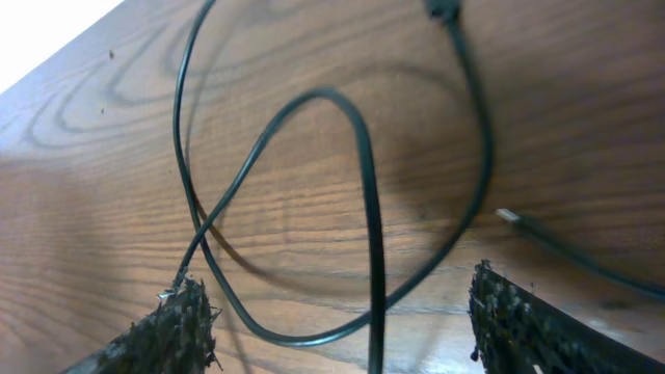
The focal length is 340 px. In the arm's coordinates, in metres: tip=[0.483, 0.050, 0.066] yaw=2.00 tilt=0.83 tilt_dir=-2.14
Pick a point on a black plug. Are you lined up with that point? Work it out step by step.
Black plug: at (449, 16)
Spot straight below the gripper: (408, 293)
Gap right in the picture ≈ 0.029 m
Gap up in the picture ≈ 0.132 m
Picture right, in the arm's axes = (cos(yaw), sin(yaw)) = (cos(2.00), sin(2.00)) = (-0.416, 0.909)
Picture up, in the arm's axes = (-sin(yaw), cos(yaw)) = (-0.909, -0.416)
Move = gap right · picture right + gap up · picture up = 0.029 · (-0.416, 0.909) + 0.132 · (-0.909, -0.416) = (-0.132, -0.029) m
New position = tip + move = (0.483, 0.050) + (-0.132, -0.029) = (0.351, 0.021) m
Length of the move = √((-0.132)² + (-0.029)²) = 0.135 m
Lined up (within 0.02 m)? 0.135 ≥ 0.02, so no
